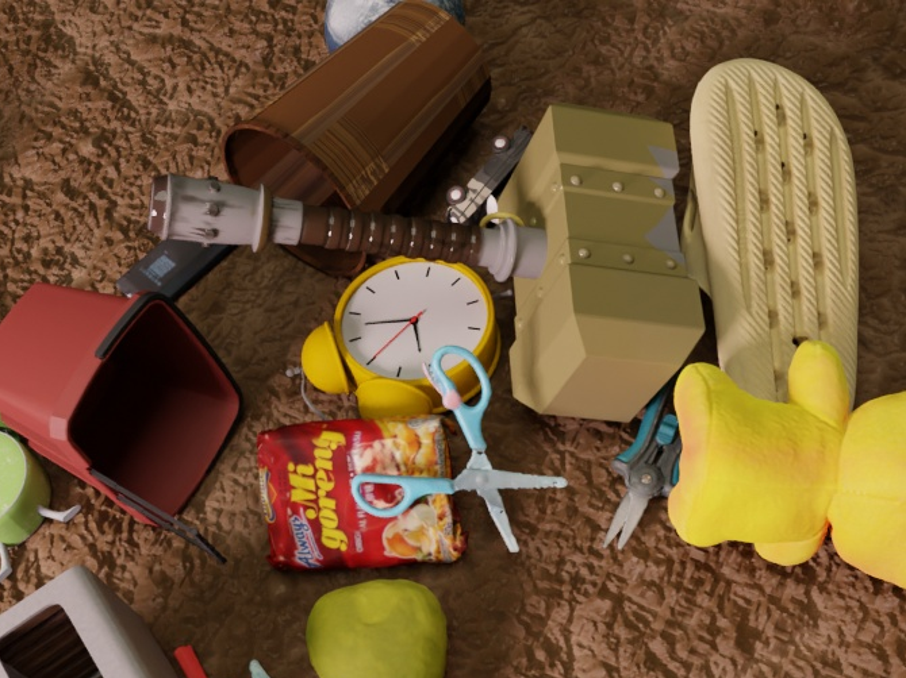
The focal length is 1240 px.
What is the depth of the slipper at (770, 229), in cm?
80.7
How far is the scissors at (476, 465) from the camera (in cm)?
75.7
